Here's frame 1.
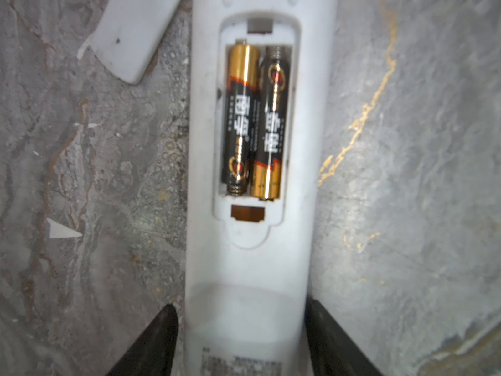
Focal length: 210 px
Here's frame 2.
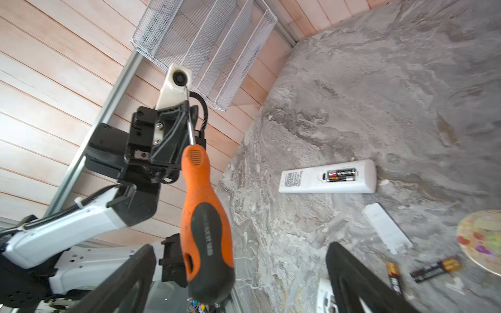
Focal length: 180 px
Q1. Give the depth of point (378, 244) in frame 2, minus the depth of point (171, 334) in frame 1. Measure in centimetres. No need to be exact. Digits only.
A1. 16

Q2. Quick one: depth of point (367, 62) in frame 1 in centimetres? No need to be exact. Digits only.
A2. 9

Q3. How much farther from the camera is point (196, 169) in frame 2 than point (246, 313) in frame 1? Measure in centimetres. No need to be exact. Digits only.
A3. 6

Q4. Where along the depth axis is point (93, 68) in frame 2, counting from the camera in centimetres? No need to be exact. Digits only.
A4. 52

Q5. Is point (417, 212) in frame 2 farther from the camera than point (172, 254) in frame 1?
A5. Yes.

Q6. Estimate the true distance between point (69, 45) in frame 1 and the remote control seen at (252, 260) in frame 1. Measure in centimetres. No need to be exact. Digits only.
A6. 12

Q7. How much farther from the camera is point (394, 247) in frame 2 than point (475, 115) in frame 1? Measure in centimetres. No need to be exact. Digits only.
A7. 13

